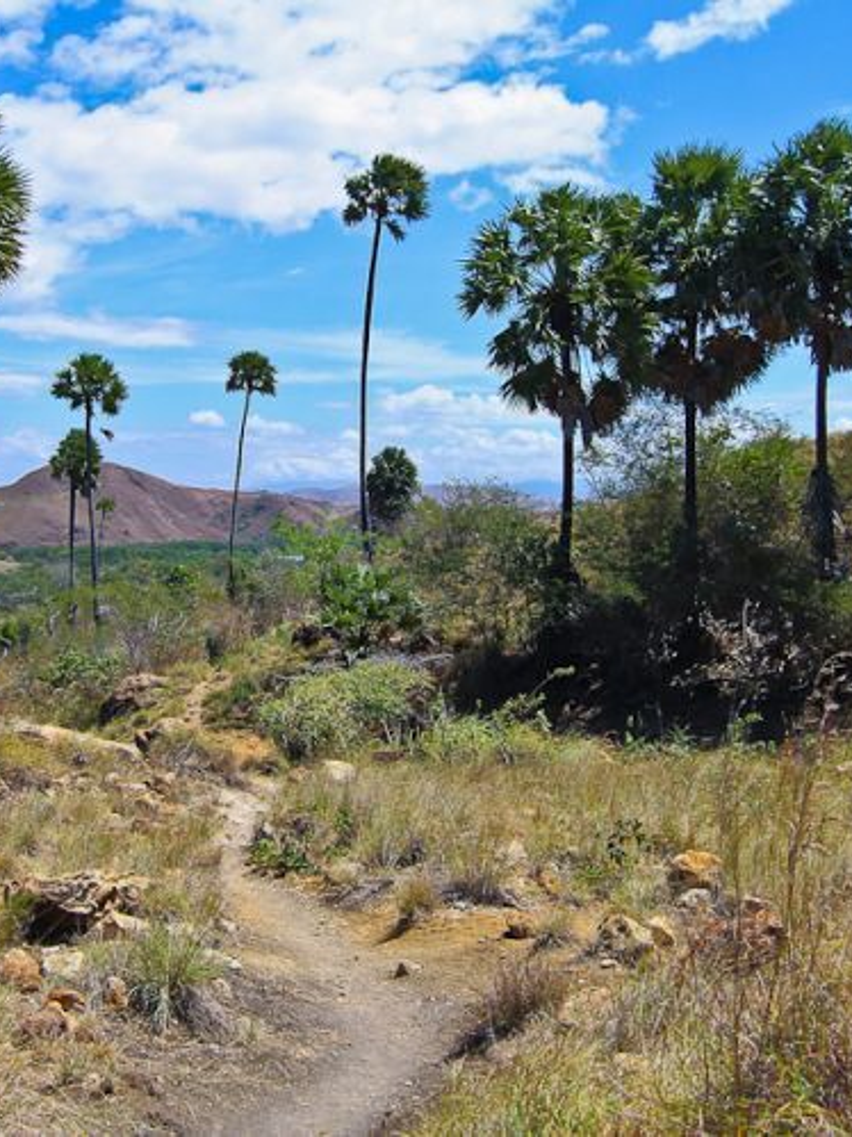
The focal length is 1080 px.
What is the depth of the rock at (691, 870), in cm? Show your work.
Opposite edges: (667, 871), (722, 872)
Physical size ≈ 35.6 cm
Size in the image = √((722 - 667)² + (872 - 871)²) = 55 px
Depth = focal length · physical size / size in the image = 1080 · 35.6 / 55 = 699.1 cm
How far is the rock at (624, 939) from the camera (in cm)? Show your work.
Opposite edges: (592, 943), (656, 943)
Physical size ≈ 33.9 cm
Size in the image = 656 - 592 = 64 px
Depth = focal length · physical size / size in the image = 1080 · 33.9 / 64 = 572.1 cm
